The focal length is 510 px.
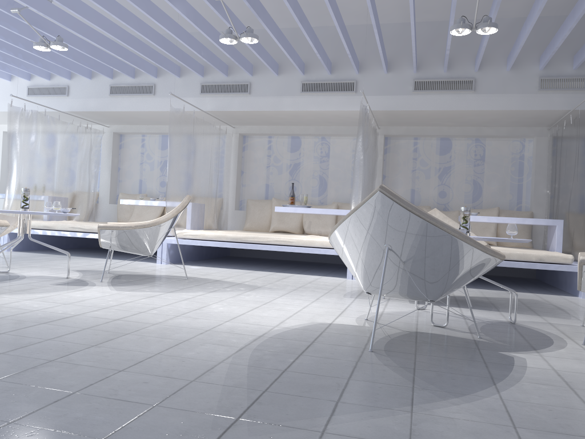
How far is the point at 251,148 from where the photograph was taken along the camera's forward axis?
7928mm

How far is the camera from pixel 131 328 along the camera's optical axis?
97.2 inches

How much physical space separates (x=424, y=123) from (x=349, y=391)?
225 inches

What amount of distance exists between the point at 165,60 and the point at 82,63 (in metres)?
1.08

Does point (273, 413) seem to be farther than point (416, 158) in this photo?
No

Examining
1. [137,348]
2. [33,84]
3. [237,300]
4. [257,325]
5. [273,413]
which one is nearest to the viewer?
[273,413]

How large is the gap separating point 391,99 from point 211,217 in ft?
9.53

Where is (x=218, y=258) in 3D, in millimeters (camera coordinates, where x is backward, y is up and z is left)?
(-7099, -548, 1037)

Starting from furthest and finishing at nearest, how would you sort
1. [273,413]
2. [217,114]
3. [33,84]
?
[33,84] > [217,114] > [273,413]

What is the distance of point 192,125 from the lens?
21.1 ft

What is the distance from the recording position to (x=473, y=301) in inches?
162

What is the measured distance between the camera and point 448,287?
2428 millimetres

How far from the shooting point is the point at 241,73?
22.0 ft

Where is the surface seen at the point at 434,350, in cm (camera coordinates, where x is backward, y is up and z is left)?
(-236, -61, -66)

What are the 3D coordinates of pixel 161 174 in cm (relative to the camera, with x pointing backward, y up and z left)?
(-831, 74, 214)

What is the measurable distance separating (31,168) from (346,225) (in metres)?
5.71

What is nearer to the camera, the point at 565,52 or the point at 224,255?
the point at 565,52

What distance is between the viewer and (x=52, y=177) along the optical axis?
7107 millimetres

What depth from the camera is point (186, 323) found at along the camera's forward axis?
2.67 metres

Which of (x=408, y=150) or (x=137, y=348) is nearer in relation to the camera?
(x=137, y=348)

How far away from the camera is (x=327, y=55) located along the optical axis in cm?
614

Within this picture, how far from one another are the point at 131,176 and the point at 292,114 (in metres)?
3.25

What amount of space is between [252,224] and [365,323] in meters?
4.72
